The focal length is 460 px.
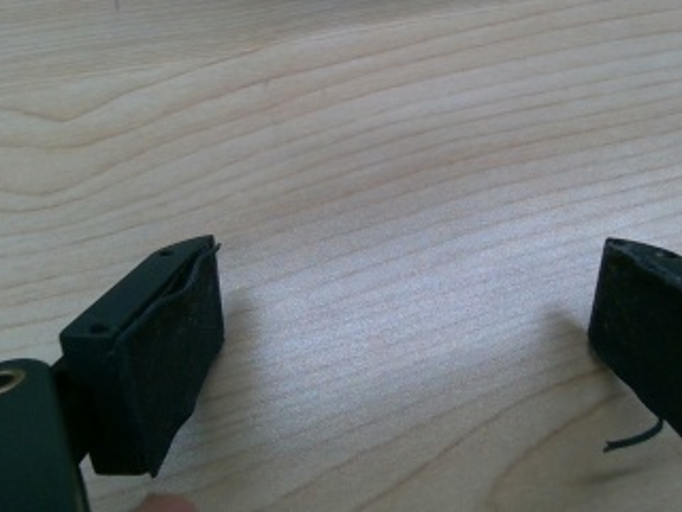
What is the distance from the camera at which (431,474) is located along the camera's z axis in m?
0.09

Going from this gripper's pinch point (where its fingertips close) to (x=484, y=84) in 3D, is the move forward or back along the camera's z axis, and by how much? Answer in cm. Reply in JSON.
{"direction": "forward", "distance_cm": 2.1}

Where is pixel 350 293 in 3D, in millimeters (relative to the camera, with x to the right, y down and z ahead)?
(2, 8, 106)

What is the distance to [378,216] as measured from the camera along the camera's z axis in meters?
0.11

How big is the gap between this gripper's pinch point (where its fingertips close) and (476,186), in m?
0.03

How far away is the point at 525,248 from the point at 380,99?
0.192ft

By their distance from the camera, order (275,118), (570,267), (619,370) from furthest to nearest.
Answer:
(275,118) > (570,267) > (619,370)

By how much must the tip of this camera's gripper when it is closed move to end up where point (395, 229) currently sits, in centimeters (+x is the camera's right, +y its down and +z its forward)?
(-0.1, -0.9, 0.1)

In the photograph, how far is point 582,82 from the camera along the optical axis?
0.431ft

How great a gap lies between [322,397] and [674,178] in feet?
0.34

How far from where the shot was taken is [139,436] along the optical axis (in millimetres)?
65

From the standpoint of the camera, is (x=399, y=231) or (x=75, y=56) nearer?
(x=399, y=231)

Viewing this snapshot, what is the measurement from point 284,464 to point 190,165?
7.8 cm

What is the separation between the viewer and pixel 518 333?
0.10 m

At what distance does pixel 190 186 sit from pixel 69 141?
0.04 metres

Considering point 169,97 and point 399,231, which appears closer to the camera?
point 399,231

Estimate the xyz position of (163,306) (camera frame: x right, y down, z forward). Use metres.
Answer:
(-0.026, 0.007, 0.070)

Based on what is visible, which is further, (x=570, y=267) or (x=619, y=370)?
(x=570, y=267)

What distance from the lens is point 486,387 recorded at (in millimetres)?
95

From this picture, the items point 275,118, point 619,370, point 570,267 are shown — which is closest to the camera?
point 619,370

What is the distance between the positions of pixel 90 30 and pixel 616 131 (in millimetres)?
162

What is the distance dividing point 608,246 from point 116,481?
0.333 feet

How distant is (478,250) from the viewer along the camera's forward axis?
109 mm

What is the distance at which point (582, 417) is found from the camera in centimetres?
9.1

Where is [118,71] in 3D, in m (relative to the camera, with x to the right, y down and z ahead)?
(-0.066, -0.055, 0.141)

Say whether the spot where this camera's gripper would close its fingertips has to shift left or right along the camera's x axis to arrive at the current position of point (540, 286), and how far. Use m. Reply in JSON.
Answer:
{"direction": "right", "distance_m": 0.031}

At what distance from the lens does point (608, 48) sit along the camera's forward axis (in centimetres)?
13.7
